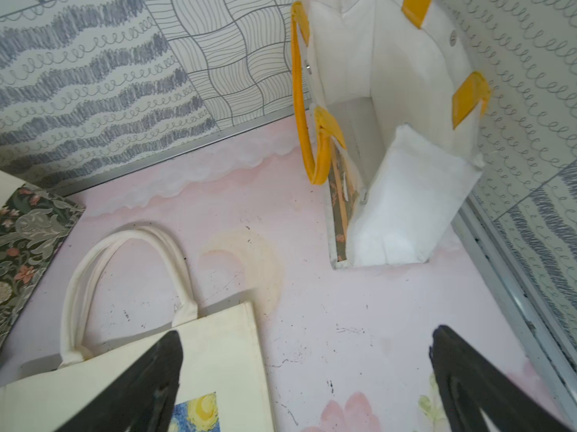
Prompt: Which way, and how far, should the hand shift sideways to be centered on the bag at <223, 392>?
(a) 4.2 inches right (b) 4.2 inches left
Response: b

Prompt: Using the camera on my hand, how far up or down is the bag at <223, 392> from where I point?
(a) 11.0 inches down (b) 11.0 inches up
Response: a

Prompt: how far forward must the claw go to be level with the bag at <223, 392>
(a) 7.8 inches (b) 3.5 inches (c) 2.3 inches (d) 5.2 inches
Response: d

